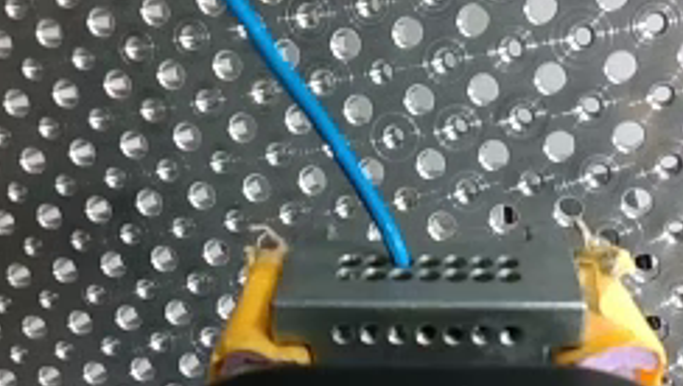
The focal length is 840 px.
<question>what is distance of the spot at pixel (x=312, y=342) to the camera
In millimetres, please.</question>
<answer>118 mm.</answer>
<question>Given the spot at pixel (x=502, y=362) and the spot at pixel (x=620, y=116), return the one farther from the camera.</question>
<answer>The spot at pixel (x=620, y=116).</answer>
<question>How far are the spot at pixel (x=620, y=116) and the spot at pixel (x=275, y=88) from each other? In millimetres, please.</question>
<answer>106 mm.</answer>
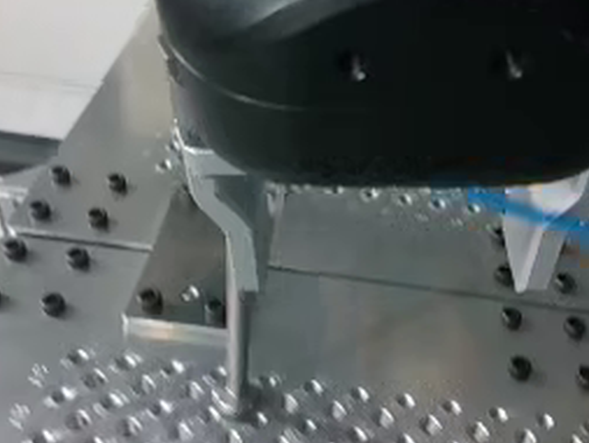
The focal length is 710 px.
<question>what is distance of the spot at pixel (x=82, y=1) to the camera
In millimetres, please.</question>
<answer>1567 mm.</answer>
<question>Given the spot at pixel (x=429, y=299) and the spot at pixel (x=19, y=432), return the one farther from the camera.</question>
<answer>The spot at pixel (x=429, y=299).</answer>
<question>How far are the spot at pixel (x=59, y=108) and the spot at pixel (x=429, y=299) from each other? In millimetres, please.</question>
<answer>1468 mm.</answer>
